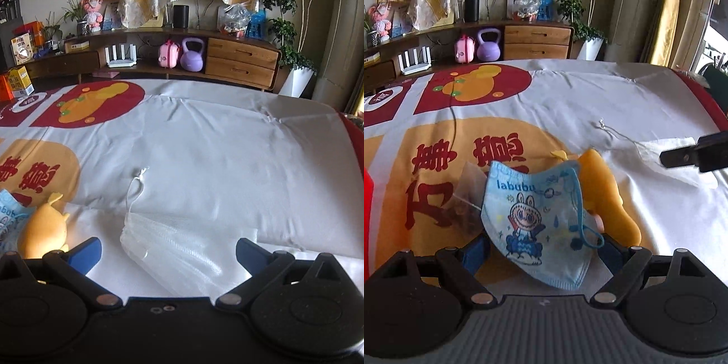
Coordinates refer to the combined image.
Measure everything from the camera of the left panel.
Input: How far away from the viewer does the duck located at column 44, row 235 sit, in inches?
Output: The camera is 6.2 inches from the duck located at column 44, row 235.
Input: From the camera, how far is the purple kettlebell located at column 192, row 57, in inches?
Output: Maybe 52.2 inches.
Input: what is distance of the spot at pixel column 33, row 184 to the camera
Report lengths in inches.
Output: Maybe 9.2 inches.
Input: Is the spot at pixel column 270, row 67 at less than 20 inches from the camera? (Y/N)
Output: N
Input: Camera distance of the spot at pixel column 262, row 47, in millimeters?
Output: 1158 millimeters, roughly.
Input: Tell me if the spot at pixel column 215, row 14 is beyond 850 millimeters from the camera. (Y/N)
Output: Y
